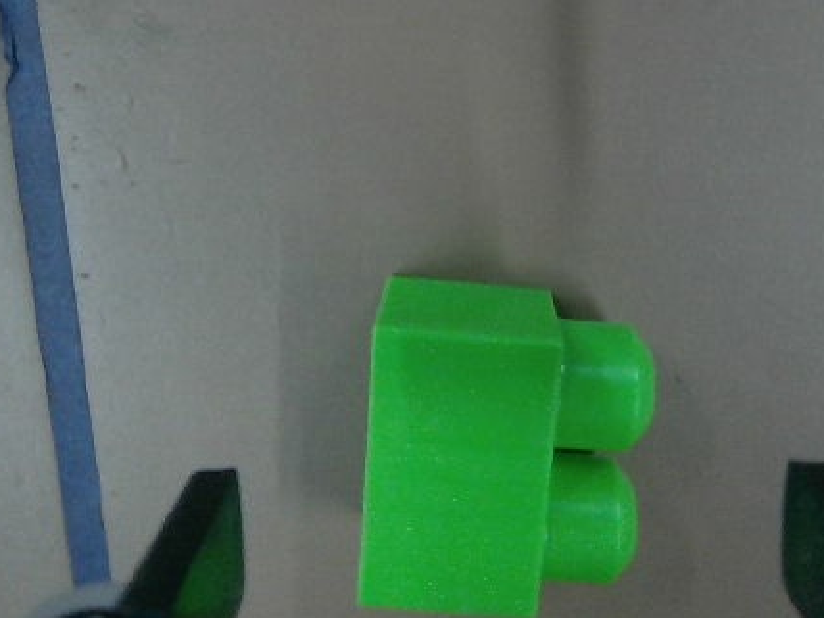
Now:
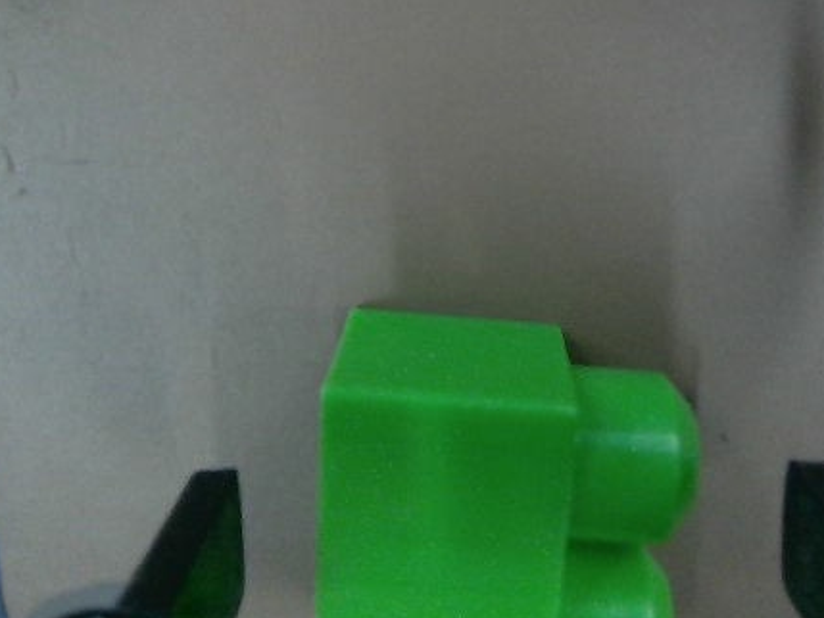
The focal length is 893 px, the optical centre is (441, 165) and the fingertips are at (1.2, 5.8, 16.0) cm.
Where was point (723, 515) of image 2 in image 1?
[678, 443]
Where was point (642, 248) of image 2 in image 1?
[613, 229]
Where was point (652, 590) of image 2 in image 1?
[620, 493]
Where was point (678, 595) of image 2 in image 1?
[642, 504]
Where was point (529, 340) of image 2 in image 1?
[526, 298]
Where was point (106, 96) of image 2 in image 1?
[202, 111]
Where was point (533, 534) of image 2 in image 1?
[527, 439]
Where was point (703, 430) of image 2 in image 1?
[661, 371]
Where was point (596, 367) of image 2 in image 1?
[577, 320]
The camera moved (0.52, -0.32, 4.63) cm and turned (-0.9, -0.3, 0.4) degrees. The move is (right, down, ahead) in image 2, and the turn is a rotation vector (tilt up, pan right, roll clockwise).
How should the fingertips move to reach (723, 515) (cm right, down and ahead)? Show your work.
Same point in image 1: (678, 443)
Lens distortion: small
Corrected for the turn = (678, 443) rotated by (0.9, 0.3, -0.4) degrees = (684, 426)
Disparity in y = 426 - 515 = -89 px
Pixels from centre = 426 - 165 = 261 px
Depth = (focal length * move down - pixels from centre * move ahead) / disparity = (893 * (-0.32) - 261 * 4.63) / (-89) = (-285.76 - 1208.43) / (-89) = -1494.19 / (-89) = 16.8 cm
Right of the camera = (x - centre x) * depth / focal length = (723 - 441) * 16.8 / 893 = 5.3 cm
Down from the camera = (y - centre y) * depth / focal length = (515 - 165) * 16.8 / 893 = 6.6 cm
From the fingertips = (right, down, depth) - fingertips = (5.3, 6.6, 16.8) - (1.2, 5.8, 16.0) = (4.1, 0.8, 0.8) cm
Would closing now pinch that exact spot? maybe
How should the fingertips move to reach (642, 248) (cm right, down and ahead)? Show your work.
Same point in image 1: (613, 229)
Lens distortion: small
Corrected for the turn = (613, 229) rotated by (0.9, 0.3, -0.4) degrees = (618, 214)
Disparity in y = 214 - 248 = -34 px
Pixels from centre = 214 - 165 = 49 px
Depth = (focal length * move down - pixels from centre * move ahead) / disparity = (893 * (-0.32) - 49 * 4.63) / (-34) = (-285.76 - 226.87) / (-34) = -512.63 / (-34) = 15.1 cm
Right of the camera = (x - centre x) * depth / focal length = (642 - 441) * 15.1 / 893 = 3.4 cm
Down from the camera = (y - centre y) * depth / focal length = (248 - 165) * 15.1 / 893 = 1.4 cm
From the fingertips = (right, down, depth) - fingertips = (3.4, 1.4, 15.1) - (1.2, 5.8, 16.0) = (2.2, -4.4, -0.9) cm
Would closing now pinch that exact spot? no
